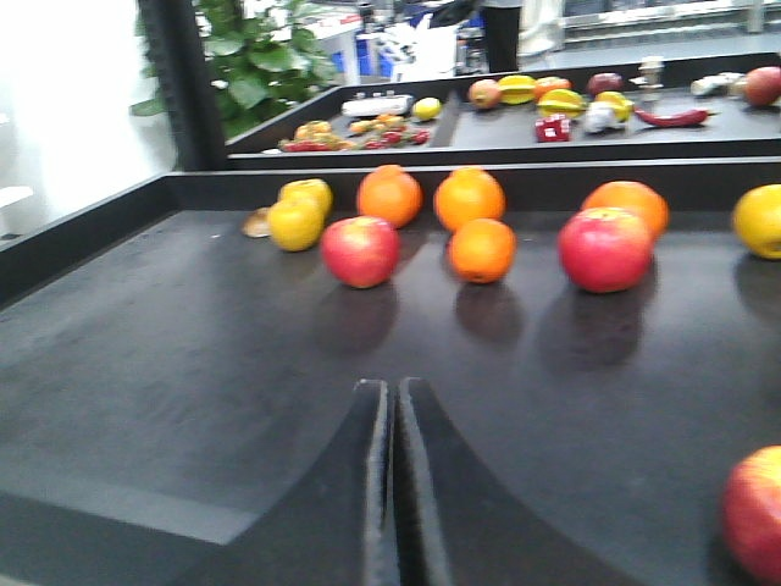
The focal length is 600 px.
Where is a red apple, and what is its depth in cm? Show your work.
Location: (359, 247)
Edges: (321, 252), (399, 252)
Apparent span = 399 - 321 = 78 px
True span ≈ 9.7 cm
Depth = focal length · true span / apparent span = 600 · 9.7 / 78 = 74.6 cm
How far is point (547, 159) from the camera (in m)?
0.990
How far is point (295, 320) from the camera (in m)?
0.713
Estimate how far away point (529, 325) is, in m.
0.637
